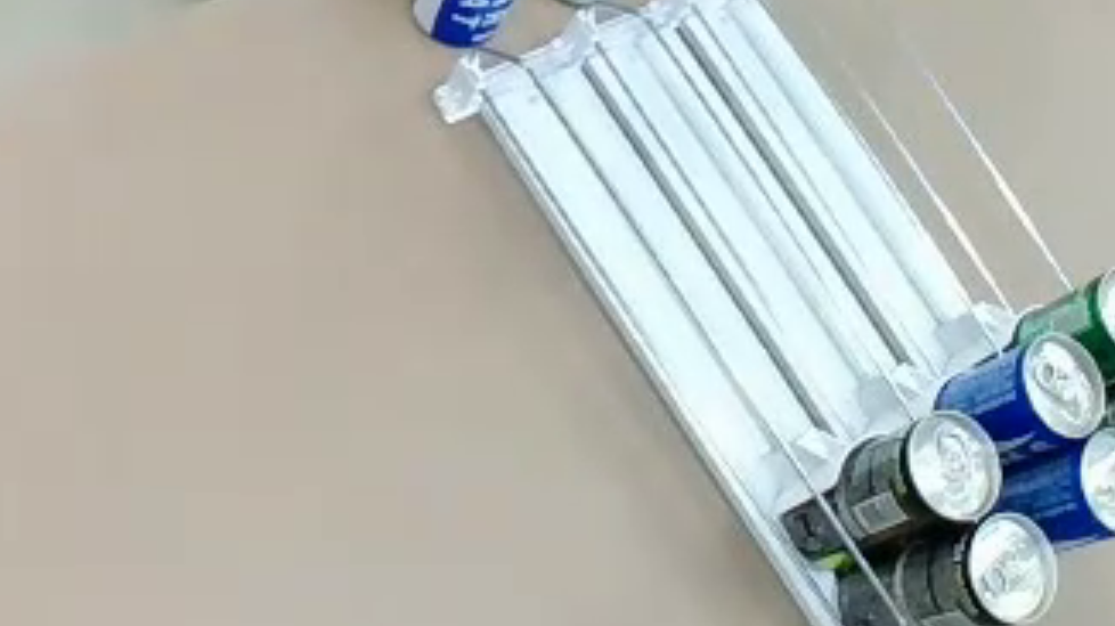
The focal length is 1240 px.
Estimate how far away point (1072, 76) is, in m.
0.88
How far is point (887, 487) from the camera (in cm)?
55.2
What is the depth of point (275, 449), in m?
0.54
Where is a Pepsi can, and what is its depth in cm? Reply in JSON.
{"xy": [1092, 490], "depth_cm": 55.6}
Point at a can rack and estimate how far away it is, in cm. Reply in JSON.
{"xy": [740, 234], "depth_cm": 68.3}
